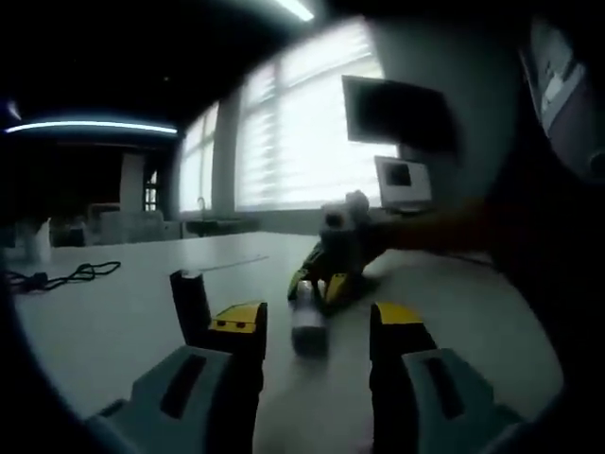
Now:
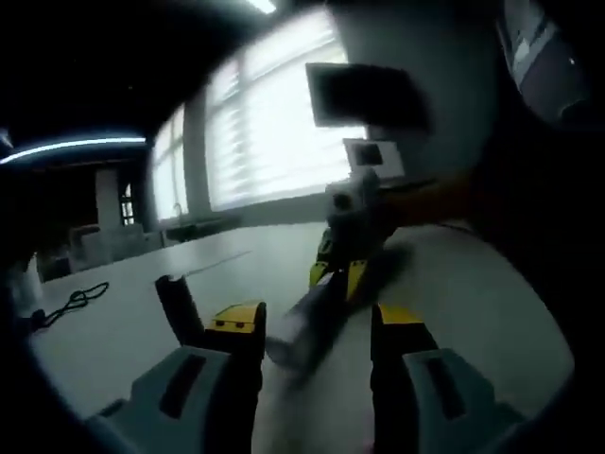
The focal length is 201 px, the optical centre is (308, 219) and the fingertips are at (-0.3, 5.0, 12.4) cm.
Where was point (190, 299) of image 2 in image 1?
[204, 299]
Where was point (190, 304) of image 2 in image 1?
[204, 303]
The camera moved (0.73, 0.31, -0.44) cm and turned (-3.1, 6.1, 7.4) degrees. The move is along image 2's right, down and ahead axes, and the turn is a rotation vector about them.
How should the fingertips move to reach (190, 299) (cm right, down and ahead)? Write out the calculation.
Match in image 1: (204, 299)
Lens distortion: too large to triangulate
Estimated depth ≈ 13.6 cm
Right of the camera ≈ -9.8 cm
Down from the camera ≈ 6.6 cm
Offset = (right, down, depth) − fingertips = (-9.8, 6.6, 13.6) − (-0.3, 5.0, 12.4) = (-9.5, 1.6, 1.2) cm
Would the fingertips close on that exact spot? no
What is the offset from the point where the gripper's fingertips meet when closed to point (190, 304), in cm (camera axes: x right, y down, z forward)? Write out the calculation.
Match in image 1: (204, 303)
Lens distortion: too large to triangulate
Estimated depth ≈ 13.4 cm
Right of the camera ≈ -9.8 cm
Down from the camera ≈ 7.0 cm
Offset = (right, down, depth) − fingertips = (-9.8, 7.0, 13.4) − (-0.3, 5.0, 12.4) = (-9.5, 2.0, 1.0) cm
Would the fingertips close on that exact spot? no
